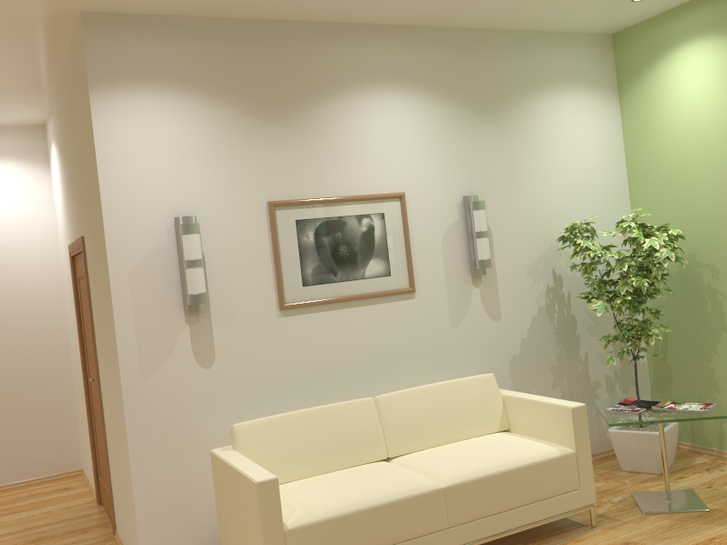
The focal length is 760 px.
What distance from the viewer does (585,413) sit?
459 centimetres

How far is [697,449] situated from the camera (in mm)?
5872

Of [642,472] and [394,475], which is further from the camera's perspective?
[642,472]

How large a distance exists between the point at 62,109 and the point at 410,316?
306 centimetres

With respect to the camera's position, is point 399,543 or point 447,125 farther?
point 447,125

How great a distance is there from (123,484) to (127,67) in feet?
8.37

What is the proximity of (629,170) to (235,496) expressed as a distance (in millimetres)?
4077

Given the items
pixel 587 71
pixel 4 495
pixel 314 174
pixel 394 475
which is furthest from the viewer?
pixel 4 495

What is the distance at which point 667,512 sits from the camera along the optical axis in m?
4.69

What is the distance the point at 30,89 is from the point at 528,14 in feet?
12.6

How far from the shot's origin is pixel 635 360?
220 inches

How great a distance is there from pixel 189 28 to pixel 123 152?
0.88 meters

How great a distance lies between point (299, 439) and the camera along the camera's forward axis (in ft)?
14.8

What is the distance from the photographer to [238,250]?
4.77m

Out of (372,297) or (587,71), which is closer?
(372,297)

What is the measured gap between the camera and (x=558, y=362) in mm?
5844

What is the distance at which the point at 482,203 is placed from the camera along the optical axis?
213 inches

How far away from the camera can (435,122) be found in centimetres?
543

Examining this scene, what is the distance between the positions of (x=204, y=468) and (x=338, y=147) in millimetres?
2220

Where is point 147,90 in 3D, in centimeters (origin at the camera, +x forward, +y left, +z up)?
(456, 129, 108)

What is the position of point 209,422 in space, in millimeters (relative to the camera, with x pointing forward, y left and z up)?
(4661, 938, -909)

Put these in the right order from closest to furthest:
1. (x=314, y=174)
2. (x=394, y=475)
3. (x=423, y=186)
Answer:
(x=394, y=475) < (x=314, y=174) < (x=423, y=186)

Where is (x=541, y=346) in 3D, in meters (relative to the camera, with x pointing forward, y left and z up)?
(5.78, -1.34, -0.56)
